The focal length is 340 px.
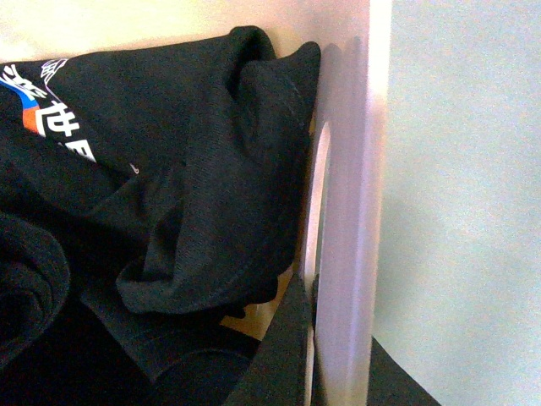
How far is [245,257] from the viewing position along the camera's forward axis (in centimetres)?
11.5

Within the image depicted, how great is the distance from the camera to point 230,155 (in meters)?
0.112

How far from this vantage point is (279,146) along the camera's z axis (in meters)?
0.116

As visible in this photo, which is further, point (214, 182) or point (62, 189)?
point (62, 189)

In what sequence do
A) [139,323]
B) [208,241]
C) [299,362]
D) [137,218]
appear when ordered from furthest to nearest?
[137,218] > [139,323] > [208,241] > [299,362]

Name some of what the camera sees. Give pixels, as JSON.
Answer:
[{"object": "garment", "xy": [169, 168]}, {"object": "wall", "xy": [347, 212]}]

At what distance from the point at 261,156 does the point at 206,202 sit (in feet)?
0.079

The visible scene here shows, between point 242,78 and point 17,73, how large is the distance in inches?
7.54

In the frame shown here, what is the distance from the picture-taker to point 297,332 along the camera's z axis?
0.073 metres

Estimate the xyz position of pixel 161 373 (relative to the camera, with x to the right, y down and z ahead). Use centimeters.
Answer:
(-4.7, 7.1, 14.2)

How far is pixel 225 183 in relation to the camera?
11.1 centimetres

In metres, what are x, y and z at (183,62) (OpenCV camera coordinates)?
(-0.047, -0.078, 0.179)

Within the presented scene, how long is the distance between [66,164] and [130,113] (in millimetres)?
71

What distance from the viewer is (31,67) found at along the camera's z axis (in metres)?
0.223

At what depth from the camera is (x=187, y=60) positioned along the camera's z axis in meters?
0.178

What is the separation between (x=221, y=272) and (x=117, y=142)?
140mm

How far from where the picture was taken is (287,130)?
0.117m

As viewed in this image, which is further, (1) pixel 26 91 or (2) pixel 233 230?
(1) pixel 26 91
